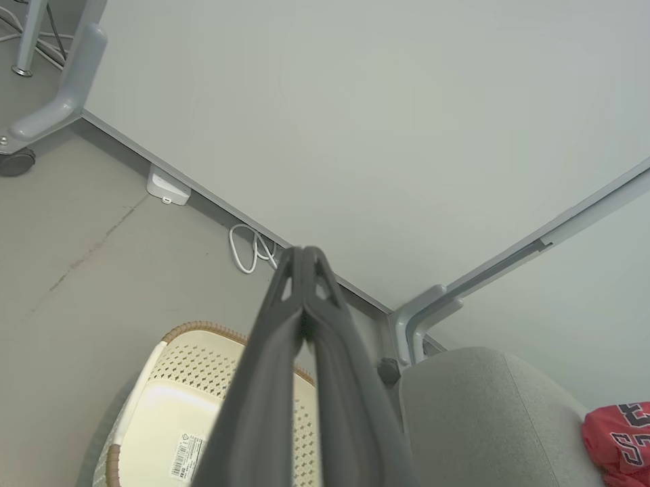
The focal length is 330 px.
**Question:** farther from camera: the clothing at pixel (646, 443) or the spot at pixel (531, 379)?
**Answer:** The spot at pixel (531, 379) is farther.

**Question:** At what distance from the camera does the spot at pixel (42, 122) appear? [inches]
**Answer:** Roughly 21.8 in from the viewpoint.

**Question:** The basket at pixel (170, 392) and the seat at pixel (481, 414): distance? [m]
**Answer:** Best guess: 0.501 m.

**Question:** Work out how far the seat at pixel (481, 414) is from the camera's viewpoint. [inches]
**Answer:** Looks like 21.9 in.

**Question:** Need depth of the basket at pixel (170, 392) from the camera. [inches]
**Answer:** About 19.7 in.

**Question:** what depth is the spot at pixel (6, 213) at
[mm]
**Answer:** Somewhere near 496 mm.

